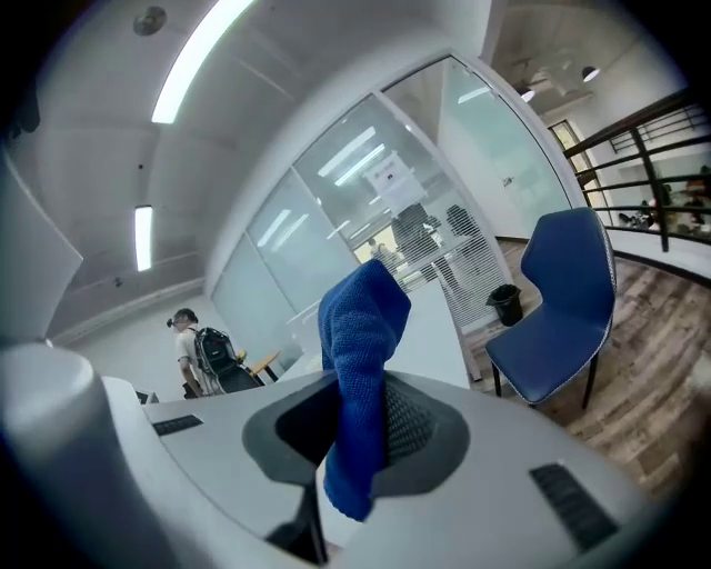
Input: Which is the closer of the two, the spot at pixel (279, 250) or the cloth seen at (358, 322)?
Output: cloth seen at (358, 322)
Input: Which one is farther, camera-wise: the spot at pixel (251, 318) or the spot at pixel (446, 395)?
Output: spot at pixel (251, 318)
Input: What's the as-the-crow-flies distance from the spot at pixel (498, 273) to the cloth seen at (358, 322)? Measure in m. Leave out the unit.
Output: 1.57
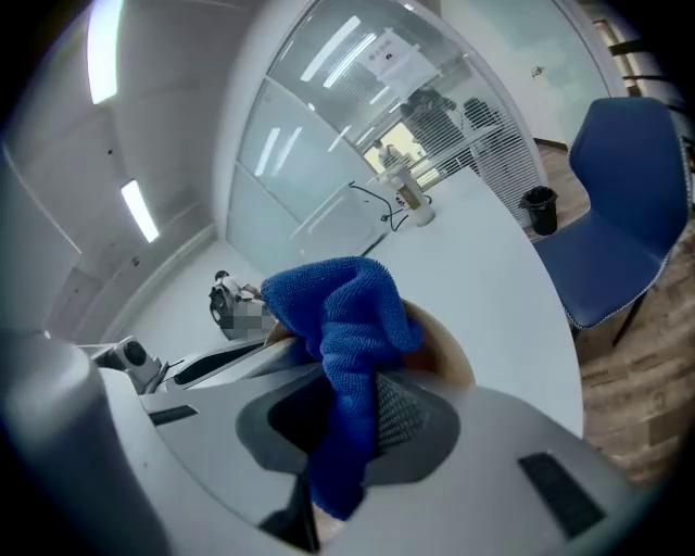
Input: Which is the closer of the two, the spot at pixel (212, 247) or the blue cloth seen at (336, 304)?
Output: blue cloth seen at (336, 304)
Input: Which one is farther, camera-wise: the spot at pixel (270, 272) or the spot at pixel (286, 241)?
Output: spot at pixel (270, 272)
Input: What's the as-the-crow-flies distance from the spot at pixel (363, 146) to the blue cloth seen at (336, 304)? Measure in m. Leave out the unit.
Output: 1.39
